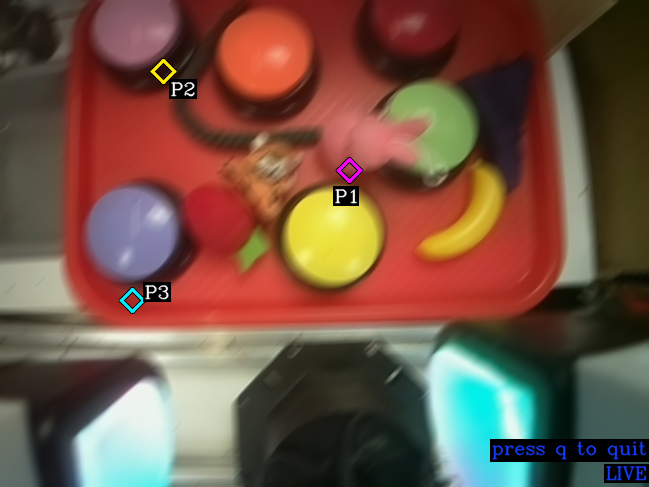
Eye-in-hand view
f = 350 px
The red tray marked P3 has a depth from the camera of 11 inches.
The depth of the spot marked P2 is 11 inches.
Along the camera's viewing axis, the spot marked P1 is 11 inches out.
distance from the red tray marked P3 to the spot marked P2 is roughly 7 inches
